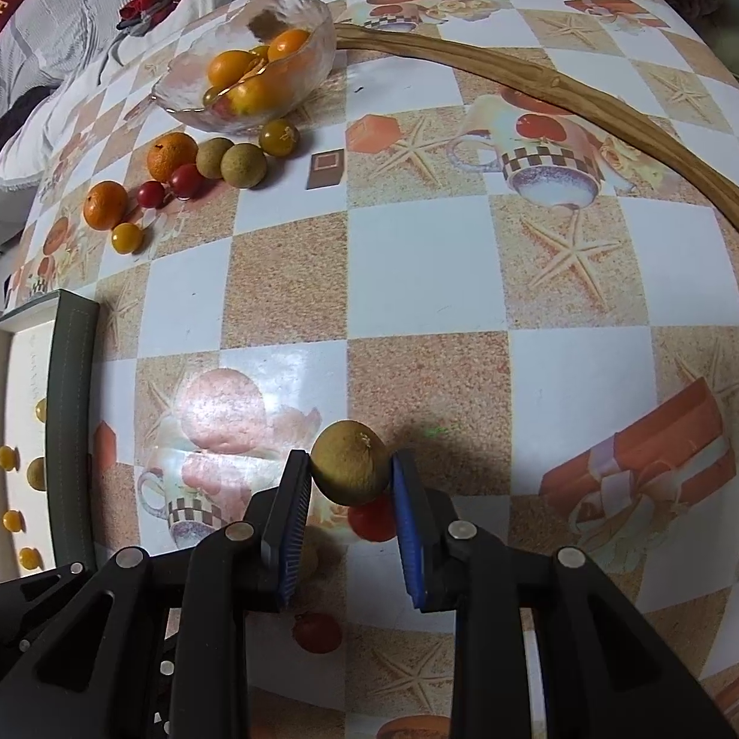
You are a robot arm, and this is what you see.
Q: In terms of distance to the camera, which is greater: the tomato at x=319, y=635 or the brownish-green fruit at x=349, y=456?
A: The tomato is further away.
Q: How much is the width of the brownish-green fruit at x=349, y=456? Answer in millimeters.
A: I'd estimate 26 mm.
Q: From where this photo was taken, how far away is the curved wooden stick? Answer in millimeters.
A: I'd estimate 131 mm.
